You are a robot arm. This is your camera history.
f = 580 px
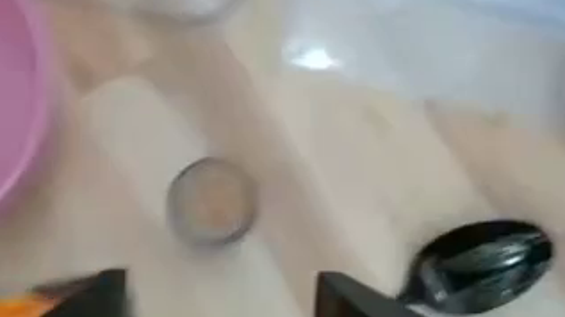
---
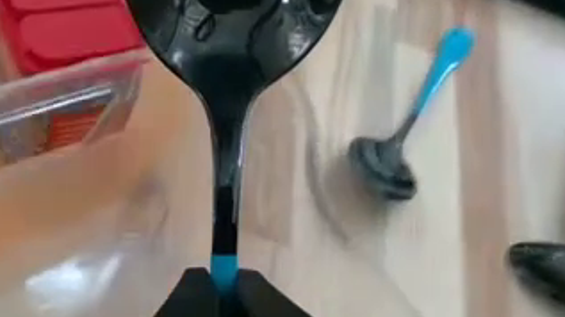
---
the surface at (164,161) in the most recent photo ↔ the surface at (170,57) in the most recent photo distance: 7.1 in
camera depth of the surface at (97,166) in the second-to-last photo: 11.9 in
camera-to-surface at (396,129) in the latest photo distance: 14.2 in
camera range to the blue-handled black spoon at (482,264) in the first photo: 11.7 in
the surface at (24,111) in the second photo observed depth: 6.1 in
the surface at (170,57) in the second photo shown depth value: 4.1 in
